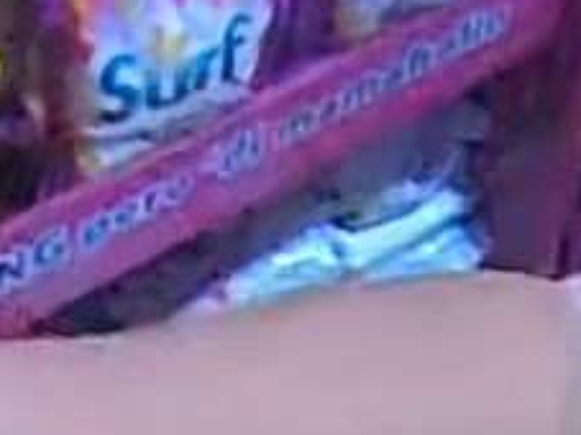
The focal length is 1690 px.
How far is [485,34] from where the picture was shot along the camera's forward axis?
683 mm

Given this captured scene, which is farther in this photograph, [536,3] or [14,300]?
[536,3]

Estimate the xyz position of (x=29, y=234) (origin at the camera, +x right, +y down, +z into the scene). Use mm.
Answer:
(-88, 5, 566)

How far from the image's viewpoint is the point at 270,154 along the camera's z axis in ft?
2.051

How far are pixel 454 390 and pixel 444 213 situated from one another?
1.554 ft

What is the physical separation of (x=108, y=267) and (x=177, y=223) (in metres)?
0.030

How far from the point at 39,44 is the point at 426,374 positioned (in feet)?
0.816

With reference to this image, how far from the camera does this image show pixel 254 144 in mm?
617

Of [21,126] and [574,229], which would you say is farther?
[574,229]

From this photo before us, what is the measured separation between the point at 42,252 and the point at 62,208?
0.017m

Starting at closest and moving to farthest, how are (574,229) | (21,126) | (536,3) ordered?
(21,126) → (536,3) → (574,229)

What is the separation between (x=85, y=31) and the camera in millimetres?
537

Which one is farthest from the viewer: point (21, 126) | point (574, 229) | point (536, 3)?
point (574, 229)

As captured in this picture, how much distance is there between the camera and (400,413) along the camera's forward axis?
0.322 m

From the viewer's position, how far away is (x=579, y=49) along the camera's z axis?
30.53 inches

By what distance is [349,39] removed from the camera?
0.624 meters

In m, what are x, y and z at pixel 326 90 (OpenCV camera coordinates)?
(0.013, -0.046, 0.632)

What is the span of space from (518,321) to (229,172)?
279 mm

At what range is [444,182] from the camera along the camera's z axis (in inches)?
30.73

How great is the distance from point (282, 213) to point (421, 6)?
0.410ft

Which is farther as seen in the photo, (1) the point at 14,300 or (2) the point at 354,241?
(2) the point at 354,241

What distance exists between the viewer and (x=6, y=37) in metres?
0.536

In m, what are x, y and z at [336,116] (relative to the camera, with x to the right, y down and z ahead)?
(0.017, -0.038, 0.647)
